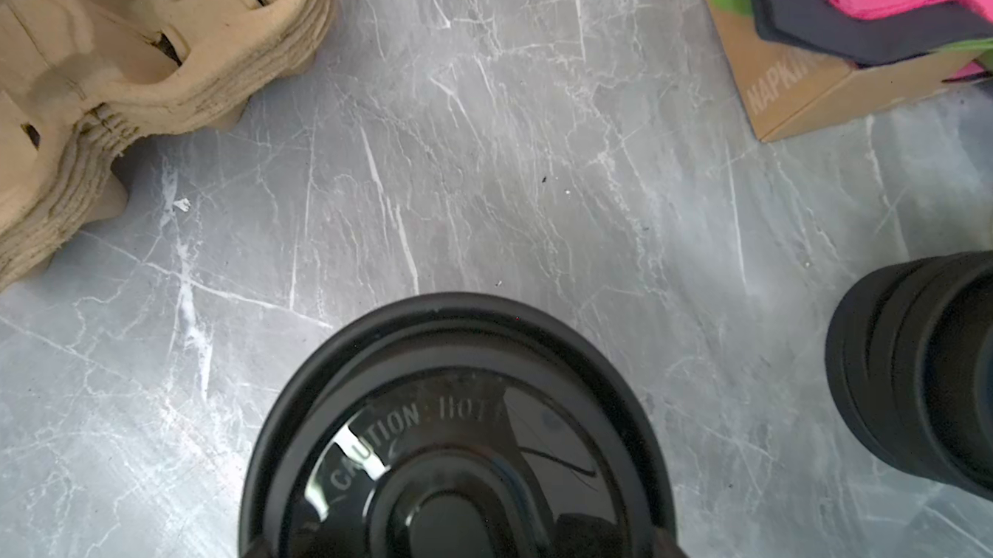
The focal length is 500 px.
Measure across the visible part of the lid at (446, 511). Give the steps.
Real size ~ 8.4 cm
Edge pixels: (244, 511), (671, 511)
Size in pixels = 671 - 244 = 427 px
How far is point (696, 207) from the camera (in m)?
0.24
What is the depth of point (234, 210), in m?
0.24
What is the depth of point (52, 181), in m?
0.17
